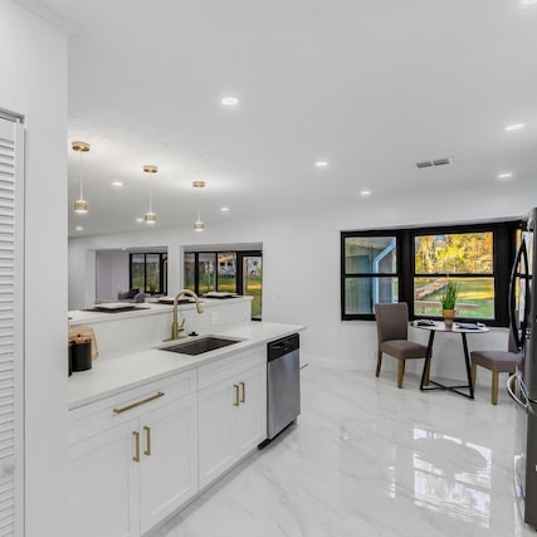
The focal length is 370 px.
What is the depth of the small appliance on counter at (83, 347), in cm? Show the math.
Edges: (82, 326), (83, 371)
True size ~ 24.9 cm
Size in pixels = sqrt((83 - 82)**2 + (371 - 326)**2) = 45 px
Distance from the camera = focal length * true size / size in pixels = 370 * 24.9 / 45 = 204.7 cm
